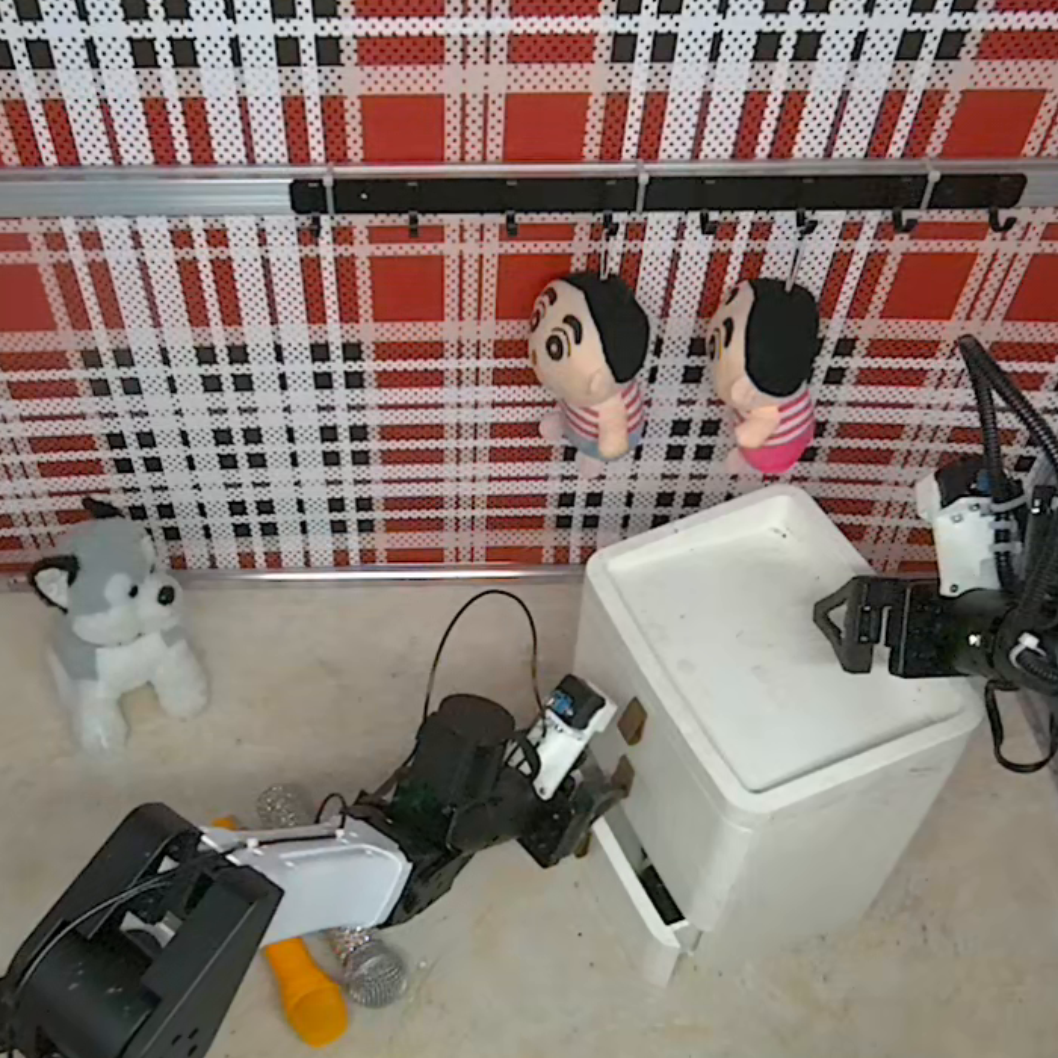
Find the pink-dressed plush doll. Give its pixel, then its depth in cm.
(762, 342), 93.7 cm
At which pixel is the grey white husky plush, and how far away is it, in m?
(111, 650), 1.027 m
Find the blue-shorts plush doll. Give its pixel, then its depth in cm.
(591, 334), 93.0 cm
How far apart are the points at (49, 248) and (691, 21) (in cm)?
56.1
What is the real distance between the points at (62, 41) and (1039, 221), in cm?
82.0
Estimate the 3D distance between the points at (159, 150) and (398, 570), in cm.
51.0
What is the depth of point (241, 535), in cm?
126.0
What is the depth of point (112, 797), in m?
1.08
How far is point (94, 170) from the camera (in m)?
0.91
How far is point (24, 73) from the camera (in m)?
0.86
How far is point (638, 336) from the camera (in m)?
0.96
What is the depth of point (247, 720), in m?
1.12
